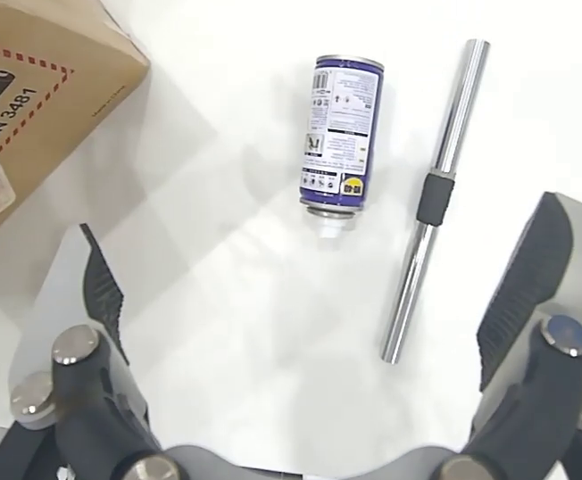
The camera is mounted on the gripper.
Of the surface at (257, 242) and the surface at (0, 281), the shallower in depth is the surface at (257, 242).
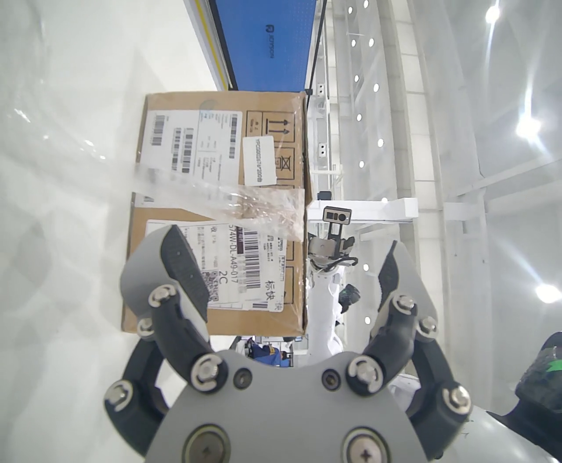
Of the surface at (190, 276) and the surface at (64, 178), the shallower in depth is the surface at (190, 276).
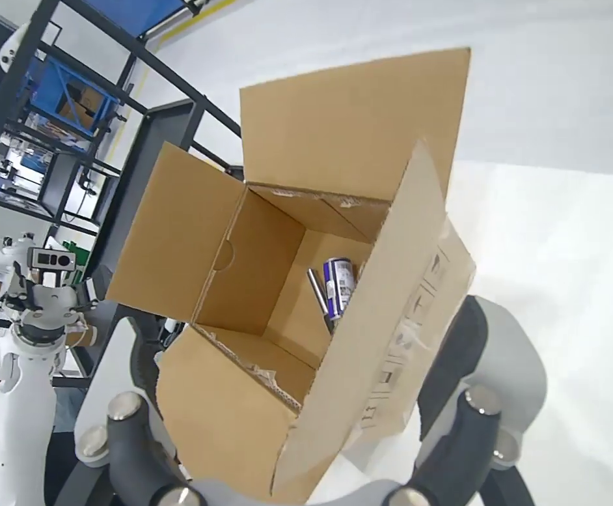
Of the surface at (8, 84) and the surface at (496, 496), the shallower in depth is the surface at (496, 496).
